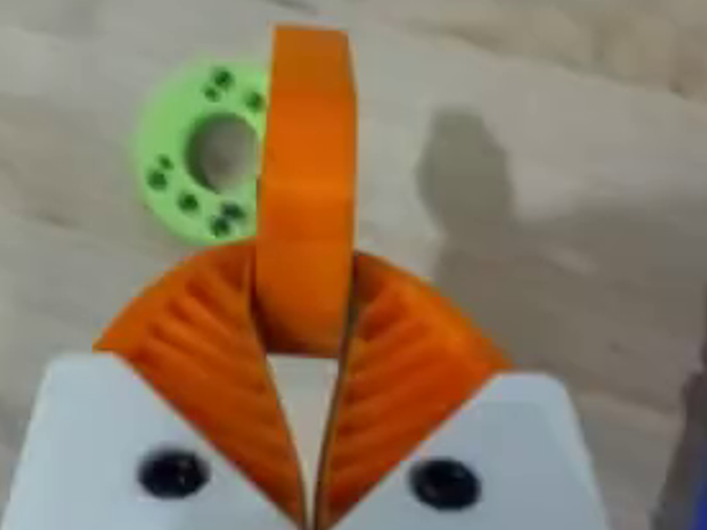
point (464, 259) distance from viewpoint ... 452 mm
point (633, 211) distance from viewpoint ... 444 mm
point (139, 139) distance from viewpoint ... 442 mm
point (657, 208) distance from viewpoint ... 443 mm
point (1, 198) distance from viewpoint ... 472 mm
